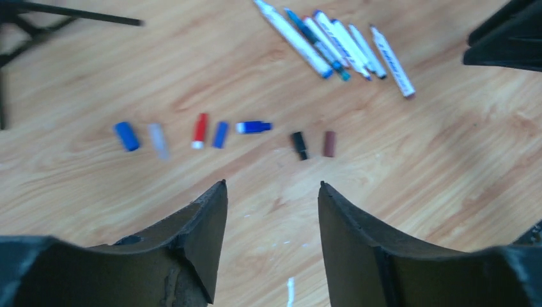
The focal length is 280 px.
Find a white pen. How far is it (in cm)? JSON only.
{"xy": [394, 65], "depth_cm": 35.0}
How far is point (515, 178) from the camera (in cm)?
36.4
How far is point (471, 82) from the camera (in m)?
0.372
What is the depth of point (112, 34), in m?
0.320
